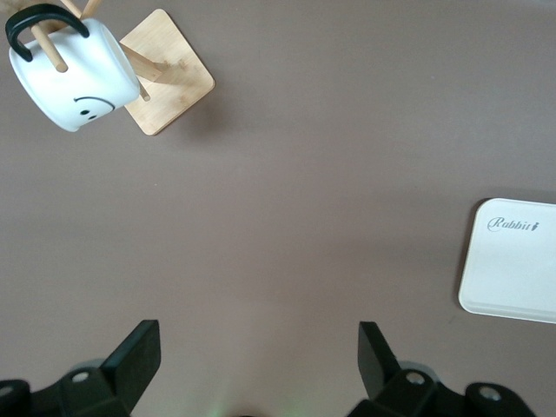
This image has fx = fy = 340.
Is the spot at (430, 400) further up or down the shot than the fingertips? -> The spot at (430, 400) is further down in the shot.
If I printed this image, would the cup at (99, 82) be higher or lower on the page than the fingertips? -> The cup at (99, 82) is higher in the image.
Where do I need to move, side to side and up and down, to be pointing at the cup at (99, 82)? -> 170 millimeters to the left and 175 millimeters up, roughly.
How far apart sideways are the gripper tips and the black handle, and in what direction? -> Probably 207 millimeters to the left.
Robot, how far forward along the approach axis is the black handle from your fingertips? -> 146 millimeters.
